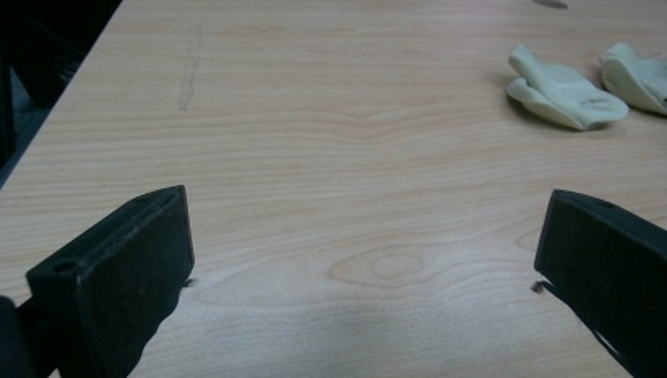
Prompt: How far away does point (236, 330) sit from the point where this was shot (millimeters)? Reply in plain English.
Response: The estimated depth of point (236, 330) from the camera is 133 millimeters.

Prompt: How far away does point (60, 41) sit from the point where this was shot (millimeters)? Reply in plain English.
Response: The estimated depth of point (60, 41) from the camera is 1142 millimeters.

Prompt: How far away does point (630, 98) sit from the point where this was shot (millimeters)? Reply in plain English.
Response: The estimated depth of point (630, 98) from the camera is 293 millimeters.

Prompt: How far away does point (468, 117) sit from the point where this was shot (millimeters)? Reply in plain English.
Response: The estimated depth of point (468, 117) from the camera is 258 millimeters.

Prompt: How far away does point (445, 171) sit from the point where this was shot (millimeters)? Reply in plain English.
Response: The estimated depth of point (445, 171) from the camera is 211 millimeters.

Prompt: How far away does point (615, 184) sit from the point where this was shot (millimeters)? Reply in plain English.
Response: The estimated depth of point (615, 184) from the camera is 218 millimeters.

